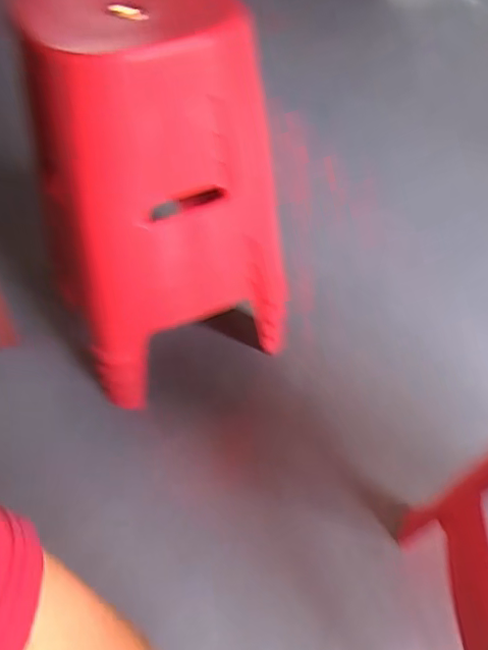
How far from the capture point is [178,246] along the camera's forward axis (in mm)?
851

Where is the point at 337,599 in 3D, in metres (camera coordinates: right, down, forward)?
(0.134, 0.393, 0.811)

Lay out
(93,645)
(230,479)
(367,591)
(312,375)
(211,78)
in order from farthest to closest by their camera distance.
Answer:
(312,375)
(230,479)
(367,591)
(211,78)
(93,645)

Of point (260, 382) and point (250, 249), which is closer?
point (250, 249)

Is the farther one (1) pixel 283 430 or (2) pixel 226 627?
(1) pixel 283 430

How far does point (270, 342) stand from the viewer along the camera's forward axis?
1096 mm

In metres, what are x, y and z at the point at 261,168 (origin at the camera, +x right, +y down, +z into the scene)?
(0.024, -0.223, 0.835)

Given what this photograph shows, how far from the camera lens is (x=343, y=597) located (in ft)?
2.663

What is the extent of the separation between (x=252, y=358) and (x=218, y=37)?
58.1cm

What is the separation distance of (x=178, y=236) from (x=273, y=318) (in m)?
0.269

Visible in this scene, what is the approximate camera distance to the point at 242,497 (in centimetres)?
88.5

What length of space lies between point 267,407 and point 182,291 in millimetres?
338

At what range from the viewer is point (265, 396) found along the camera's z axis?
3.671 feet

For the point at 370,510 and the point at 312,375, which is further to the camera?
the point at 312,375

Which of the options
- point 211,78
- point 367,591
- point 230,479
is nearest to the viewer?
point 211,78

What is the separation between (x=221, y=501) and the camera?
34.79 inches

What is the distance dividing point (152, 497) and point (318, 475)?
0.262m

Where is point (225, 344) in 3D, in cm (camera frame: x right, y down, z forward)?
(-3.6, 3.9, 110.9)

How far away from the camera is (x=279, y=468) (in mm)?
901

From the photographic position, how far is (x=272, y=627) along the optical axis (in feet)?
2.592

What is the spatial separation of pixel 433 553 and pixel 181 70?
2.410 ft

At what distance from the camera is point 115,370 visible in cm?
94.4

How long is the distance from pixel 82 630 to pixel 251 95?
2.246 feet
